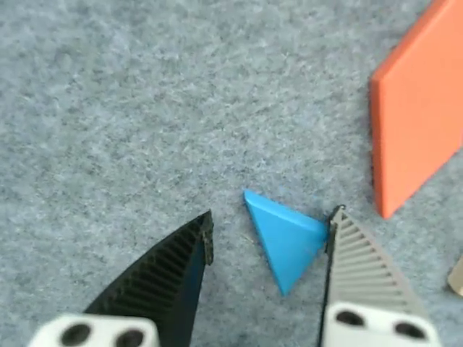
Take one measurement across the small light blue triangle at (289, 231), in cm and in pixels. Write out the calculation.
Real span ~ 2.2 cm
Edges: (262, 243), (318, 220)
Span in the image = sqrt((318 - 262)**2 + (243 - 220)**2) = 61 px
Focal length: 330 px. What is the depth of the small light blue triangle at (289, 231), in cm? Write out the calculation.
Depth = focal length * real span / span in the image = 330 * 2.2 / 61 = 11.9 cm
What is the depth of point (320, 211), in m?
0.12
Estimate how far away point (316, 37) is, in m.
0.10
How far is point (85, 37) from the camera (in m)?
0.10
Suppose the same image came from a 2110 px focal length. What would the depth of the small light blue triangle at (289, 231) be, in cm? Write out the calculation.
Depth = focal length * real span / span in the image = 2110 * 2.2 / 61 = 76.1 cm
